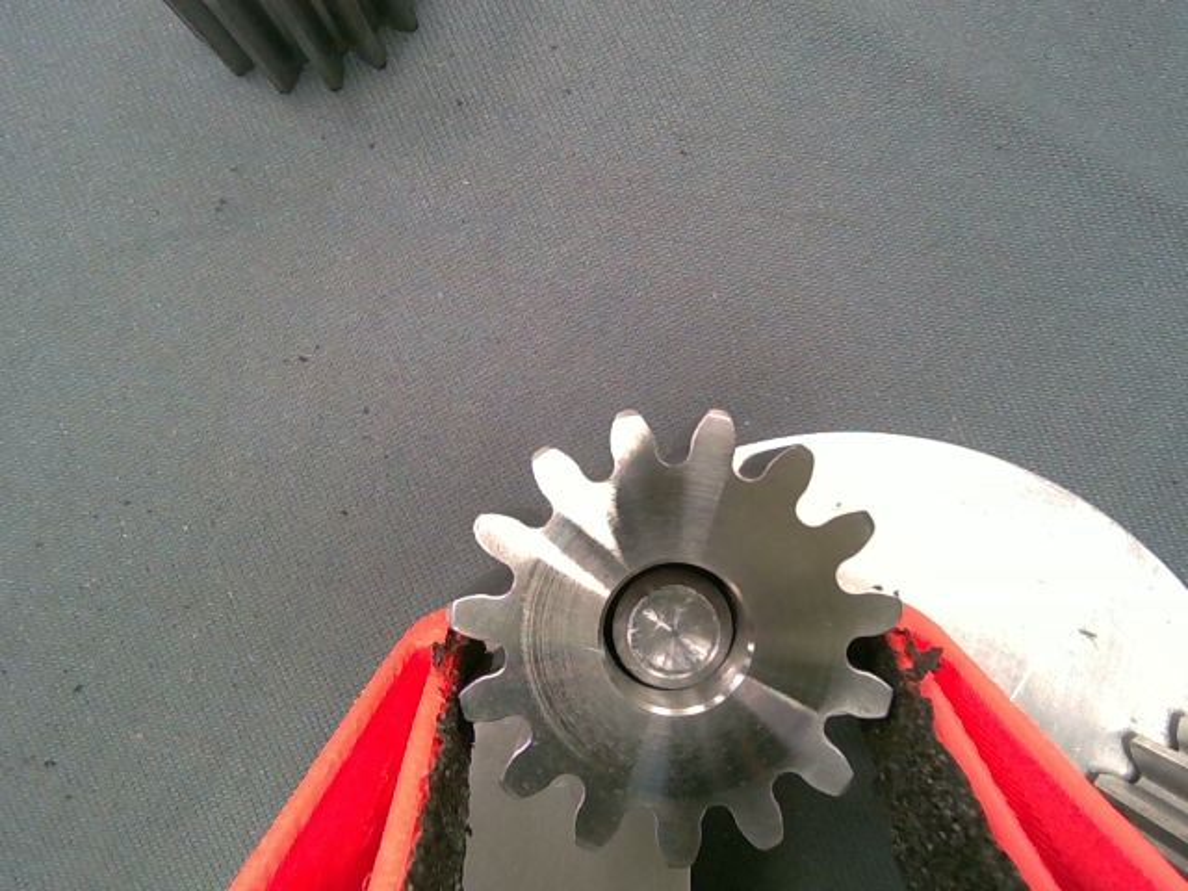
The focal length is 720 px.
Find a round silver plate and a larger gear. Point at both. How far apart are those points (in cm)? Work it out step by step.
Round silver plate: pixel (1040, 557), depth ~ 11.0 cm
Larger gear: pixel (676, 641), depth ~ 7.7 cm
Offset in the image plane ~ 6.0 cm
Depth offset = 11.0 - 7.7 = 3.3 cm
Total distance = sqrt(offset in the image plane**2 + depth offset**2) = sqrt(6.0**2 + 3.3**2) = 6.8 cm
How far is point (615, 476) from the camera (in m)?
0.079
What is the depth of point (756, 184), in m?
0.119
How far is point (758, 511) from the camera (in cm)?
7.8
